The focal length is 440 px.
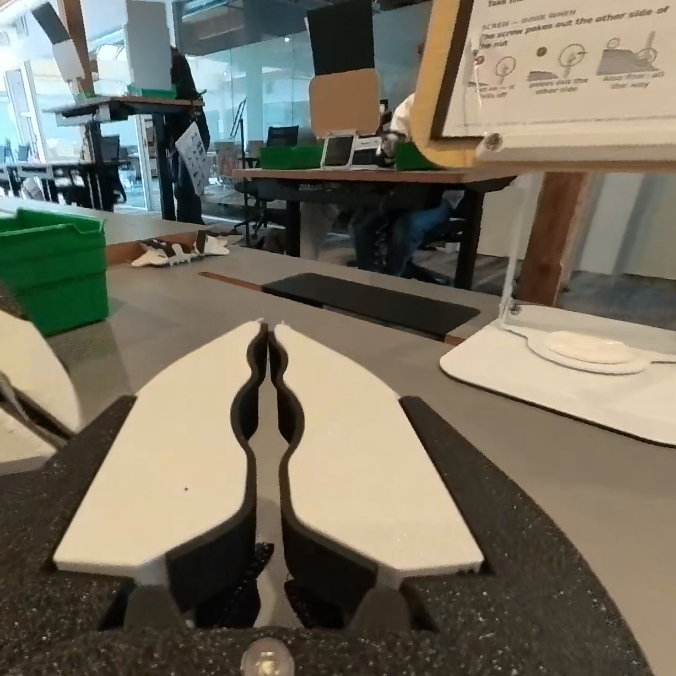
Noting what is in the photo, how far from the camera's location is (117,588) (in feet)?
0.18

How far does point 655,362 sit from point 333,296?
0.31 m

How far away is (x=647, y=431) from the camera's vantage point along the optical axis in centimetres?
30.6

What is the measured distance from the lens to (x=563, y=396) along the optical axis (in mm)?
341

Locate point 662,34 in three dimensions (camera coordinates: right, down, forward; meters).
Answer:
(0.201, -0.192, 0.336)

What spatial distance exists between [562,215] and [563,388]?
227.8 cm

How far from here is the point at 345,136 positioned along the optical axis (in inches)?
80.79

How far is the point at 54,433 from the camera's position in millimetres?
127

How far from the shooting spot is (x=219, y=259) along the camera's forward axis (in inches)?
28.53

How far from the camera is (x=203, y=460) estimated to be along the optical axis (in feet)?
0.25

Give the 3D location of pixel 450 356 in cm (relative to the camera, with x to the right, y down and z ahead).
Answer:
(8.9, 1.8, 39.7)

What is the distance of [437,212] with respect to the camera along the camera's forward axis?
7.151ft

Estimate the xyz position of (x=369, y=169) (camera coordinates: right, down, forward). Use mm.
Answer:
(97, -665, 1870)

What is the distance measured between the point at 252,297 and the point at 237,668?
51.3cm

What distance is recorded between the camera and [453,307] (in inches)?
20.97

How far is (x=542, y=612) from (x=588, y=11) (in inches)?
16.29
